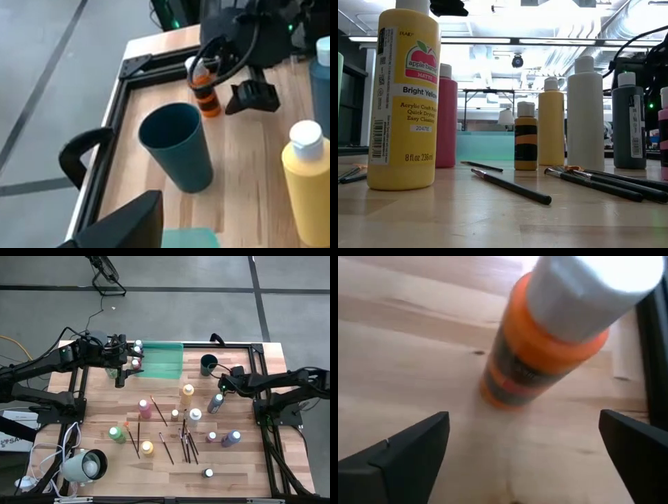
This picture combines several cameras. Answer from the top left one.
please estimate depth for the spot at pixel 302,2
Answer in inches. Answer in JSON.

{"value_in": 18}

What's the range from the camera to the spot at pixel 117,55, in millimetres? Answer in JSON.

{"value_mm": 2707}

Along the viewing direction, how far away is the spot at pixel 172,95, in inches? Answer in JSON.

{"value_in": 28}

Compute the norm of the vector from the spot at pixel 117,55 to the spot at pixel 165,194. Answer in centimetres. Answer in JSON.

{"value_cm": 226}

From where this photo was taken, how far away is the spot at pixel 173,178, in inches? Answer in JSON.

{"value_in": 20}

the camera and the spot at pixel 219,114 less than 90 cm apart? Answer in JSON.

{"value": true}

